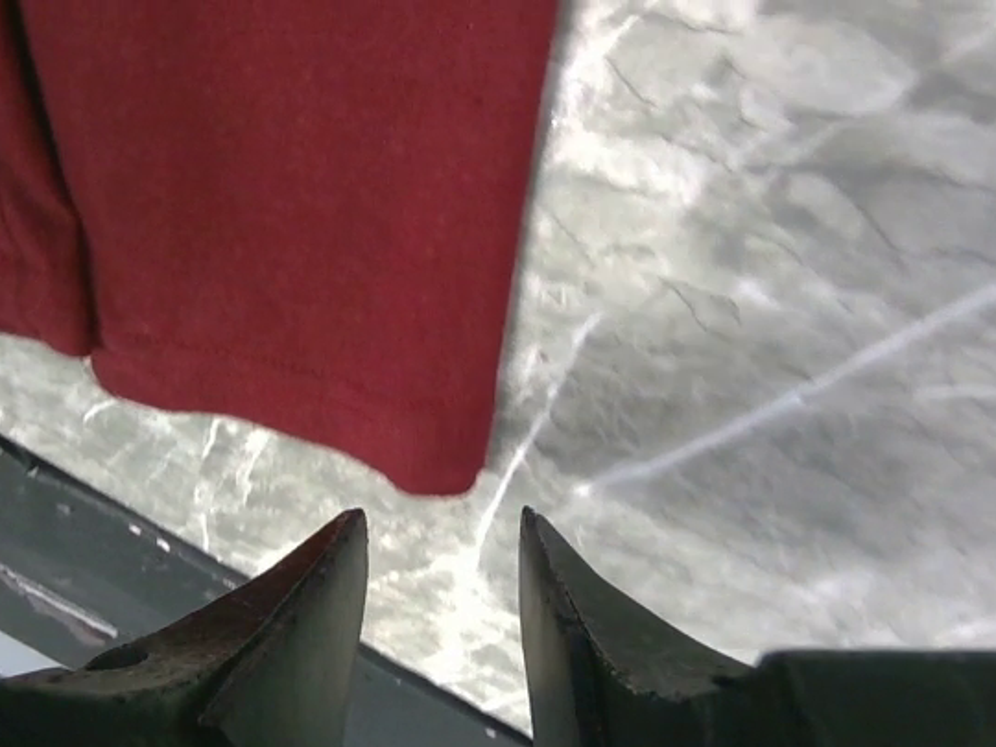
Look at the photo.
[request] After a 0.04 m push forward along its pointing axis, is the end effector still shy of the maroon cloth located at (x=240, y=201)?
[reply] yes
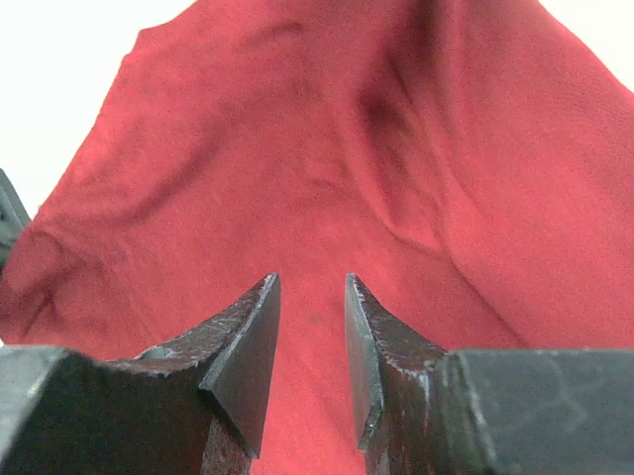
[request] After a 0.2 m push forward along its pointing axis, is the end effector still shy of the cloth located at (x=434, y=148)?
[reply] no
